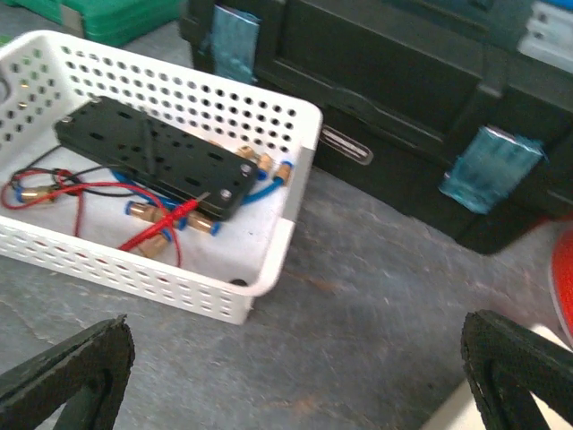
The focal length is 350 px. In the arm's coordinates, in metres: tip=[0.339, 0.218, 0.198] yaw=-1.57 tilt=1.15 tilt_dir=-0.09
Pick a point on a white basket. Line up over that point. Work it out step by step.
White basket: at (278, 228)
Going straight down, the gripper lands: below the image
Gap right in the image ≈ 0.015 m
Gap up in the image ≈ 0.114 m
Image right, in the arm's axes = (cos(yaw), sin(yaw)) = (cos(-1.57), sin(-1.57)) = (0.001, -1.000)
Image up, in the arm's axes = (-sin(yaw), cos(yaw)) = (1.000, 0.001)
Move = gap right · image right + gap up · image up = 0.015 · (0.001, -1.000) + 0.114 · (1.000, 0.001) = (0.114, -0.015) m
New position = tip + move = (0.339, 0.218) + (0.114, -0.015) = (0.453, 0.203) m
Distance to move = √(0.114² + (-0.015)²) = 0.115 m
Lined up to begin with (within 0.02 m)? 0.115 ≥ 0.02, so no
